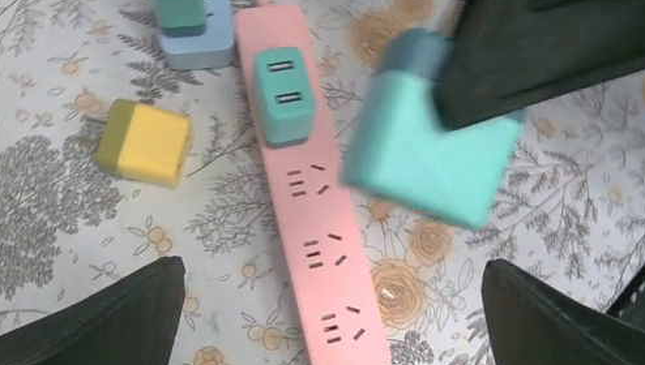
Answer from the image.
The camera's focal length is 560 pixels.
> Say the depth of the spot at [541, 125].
~389 millimetres
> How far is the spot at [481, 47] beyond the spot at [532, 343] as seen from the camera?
~31 millimetres
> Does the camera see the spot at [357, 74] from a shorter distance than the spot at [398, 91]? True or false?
false
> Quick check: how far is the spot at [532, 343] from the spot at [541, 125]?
~309 millimetres
